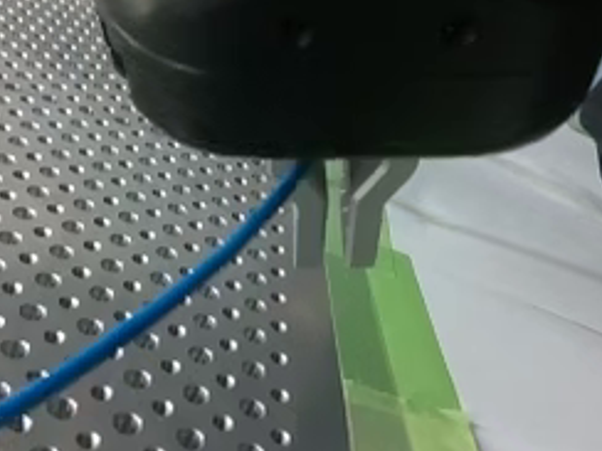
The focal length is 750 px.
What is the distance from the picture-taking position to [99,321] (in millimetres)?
264

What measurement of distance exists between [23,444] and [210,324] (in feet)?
0.307

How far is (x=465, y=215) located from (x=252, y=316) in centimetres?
22.8

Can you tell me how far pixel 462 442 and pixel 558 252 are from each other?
9.91 inches

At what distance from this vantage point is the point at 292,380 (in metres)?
0.275

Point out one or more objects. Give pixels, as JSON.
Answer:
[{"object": "cable", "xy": [114, 338]}]

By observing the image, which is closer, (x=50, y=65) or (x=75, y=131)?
(x=75, y=131)

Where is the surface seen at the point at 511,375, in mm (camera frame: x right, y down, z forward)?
(93, 66, 336)

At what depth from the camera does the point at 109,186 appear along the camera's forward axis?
0.348 metres

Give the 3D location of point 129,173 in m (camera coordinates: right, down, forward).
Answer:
(-0.084, -0.026, 0.366)

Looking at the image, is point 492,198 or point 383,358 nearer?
point 383,358

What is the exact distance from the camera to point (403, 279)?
0.370 metres

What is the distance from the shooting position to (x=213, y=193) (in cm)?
37.7

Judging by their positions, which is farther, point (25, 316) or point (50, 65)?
point (50, 65)

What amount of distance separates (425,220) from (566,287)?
0.090 m

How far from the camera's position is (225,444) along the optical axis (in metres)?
0.236

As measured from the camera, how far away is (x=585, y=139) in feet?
2.619

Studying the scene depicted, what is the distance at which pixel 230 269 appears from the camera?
0.324m
